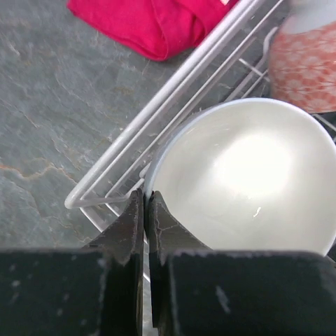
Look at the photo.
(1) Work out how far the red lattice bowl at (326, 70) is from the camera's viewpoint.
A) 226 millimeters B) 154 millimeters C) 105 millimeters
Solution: B
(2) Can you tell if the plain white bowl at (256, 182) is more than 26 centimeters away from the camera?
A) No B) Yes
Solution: A
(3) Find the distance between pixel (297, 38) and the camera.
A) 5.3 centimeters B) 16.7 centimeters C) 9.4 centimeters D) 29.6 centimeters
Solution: B
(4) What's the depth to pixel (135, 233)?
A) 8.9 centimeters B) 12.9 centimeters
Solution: A
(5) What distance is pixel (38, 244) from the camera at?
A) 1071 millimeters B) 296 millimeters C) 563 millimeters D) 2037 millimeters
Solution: B
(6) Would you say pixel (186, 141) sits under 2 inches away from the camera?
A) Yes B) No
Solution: B
